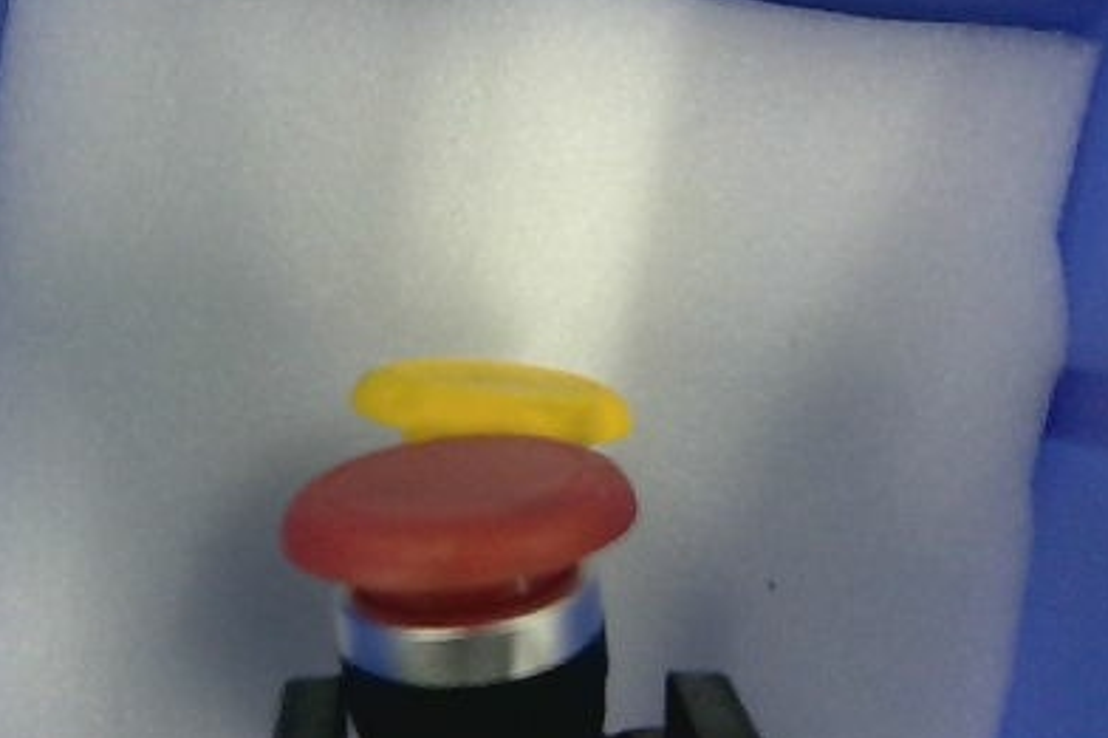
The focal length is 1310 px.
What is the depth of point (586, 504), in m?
0.16
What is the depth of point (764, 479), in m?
0.21
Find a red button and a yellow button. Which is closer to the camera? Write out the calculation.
Red button: at (448, 533), depth ≈ 15.3 cm
Yellow button: at (436, 400), depth ≈ 18.5 cm
Depths: 15.3 < 18.5
Closer to the camera: red button
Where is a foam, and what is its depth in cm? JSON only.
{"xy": [298, 154], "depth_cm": 20.6}
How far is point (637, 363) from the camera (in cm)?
20.8
